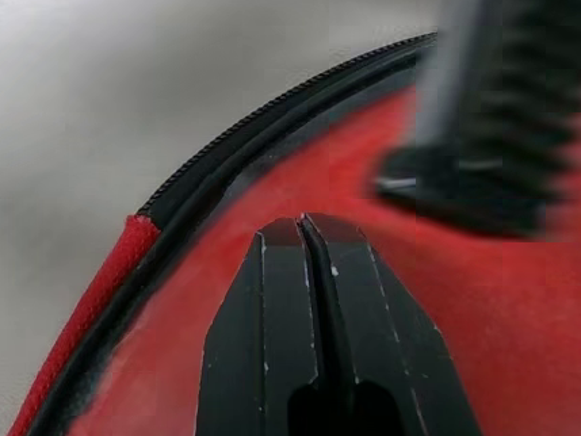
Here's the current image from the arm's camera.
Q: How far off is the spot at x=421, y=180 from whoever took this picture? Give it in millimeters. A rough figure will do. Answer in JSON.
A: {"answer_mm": 83}
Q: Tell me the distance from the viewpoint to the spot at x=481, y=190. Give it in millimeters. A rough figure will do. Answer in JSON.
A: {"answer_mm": 80}
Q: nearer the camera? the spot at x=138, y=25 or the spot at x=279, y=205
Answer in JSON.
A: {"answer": "spot at x=279, y=205"}
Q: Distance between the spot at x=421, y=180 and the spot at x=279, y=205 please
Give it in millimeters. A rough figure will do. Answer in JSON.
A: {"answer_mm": 32}
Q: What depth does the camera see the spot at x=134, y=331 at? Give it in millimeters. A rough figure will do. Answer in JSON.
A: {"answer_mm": 97}
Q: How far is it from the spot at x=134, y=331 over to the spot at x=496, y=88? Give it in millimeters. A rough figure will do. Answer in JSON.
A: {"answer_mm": 73}
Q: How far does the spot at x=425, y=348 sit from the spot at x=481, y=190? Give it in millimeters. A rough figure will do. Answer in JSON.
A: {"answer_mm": 26}
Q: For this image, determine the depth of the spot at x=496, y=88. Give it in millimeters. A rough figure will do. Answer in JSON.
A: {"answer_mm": 80}
